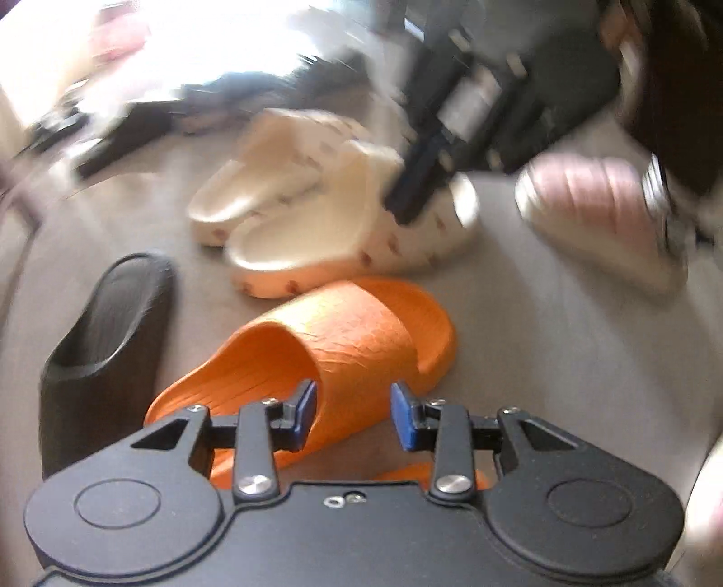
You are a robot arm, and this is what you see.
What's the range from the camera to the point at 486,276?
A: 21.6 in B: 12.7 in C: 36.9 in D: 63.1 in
B

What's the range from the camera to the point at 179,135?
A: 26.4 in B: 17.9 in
B

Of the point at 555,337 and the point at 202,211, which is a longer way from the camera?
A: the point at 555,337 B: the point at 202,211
B

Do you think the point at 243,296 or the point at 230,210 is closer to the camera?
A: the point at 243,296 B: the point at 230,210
A

